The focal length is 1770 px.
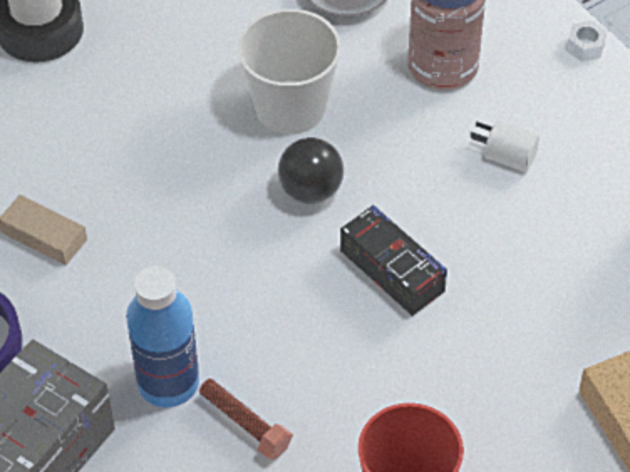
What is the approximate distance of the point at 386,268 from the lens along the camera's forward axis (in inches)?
56.44

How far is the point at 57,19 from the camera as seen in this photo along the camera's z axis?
159.7cm

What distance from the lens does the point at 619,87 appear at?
1.59m

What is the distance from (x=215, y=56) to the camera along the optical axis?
5.304ft

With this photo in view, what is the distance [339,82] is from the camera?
1.60 meters

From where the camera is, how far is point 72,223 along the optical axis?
58.22 inches
